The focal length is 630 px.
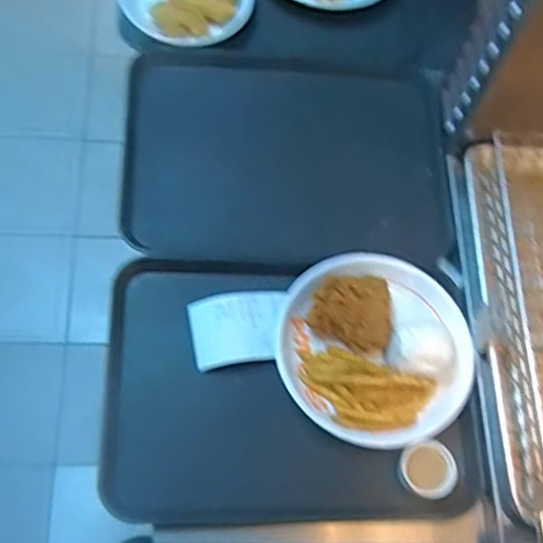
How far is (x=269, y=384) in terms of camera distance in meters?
0.692

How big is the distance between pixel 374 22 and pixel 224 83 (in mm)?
240

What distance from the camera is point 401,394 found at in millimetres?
685

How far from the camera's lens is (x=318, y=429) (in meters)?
0.674

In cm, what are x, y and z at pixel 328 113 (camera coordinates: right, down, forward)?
(7.7, -20.7, 88.0)

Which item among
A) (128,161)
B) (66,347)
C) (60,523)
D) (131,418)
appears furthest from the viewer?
(66,347)

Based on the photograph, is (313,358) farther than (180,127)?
No

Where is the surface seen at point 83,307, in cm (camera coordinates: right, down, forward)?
(-45.9, 9.3, 154.8)

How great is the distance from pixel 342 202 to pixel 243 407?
0.322m

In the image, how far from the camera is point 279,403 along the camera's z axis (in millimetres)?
685

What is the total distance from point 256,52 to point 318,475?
0.566 meters

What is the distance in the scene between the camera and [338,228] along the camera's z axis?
2.783ft

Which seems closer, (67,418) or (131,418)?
(131,418)

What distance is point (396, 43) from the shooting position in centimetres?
93.5

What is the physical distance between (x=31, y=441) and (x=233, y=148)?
912 mm

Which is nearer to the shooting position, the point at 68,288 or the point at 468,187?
the point at 468,187

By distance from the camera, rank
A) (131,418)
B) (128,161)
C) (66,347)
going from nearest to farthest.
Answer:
(131,418) < (128,161) < (66,347)

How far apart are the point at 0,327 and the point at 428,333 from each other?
1189mm

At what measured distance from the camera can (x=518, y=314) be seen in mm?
665

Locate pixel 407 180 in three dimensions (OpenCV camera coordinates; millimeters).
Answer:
(178, -115, 849)

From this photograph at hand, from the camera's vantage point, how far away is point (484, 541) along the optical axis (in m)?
0.641

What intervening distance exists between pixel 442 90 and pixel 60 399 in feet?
3.520

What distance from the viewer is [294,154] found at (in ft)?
2.842
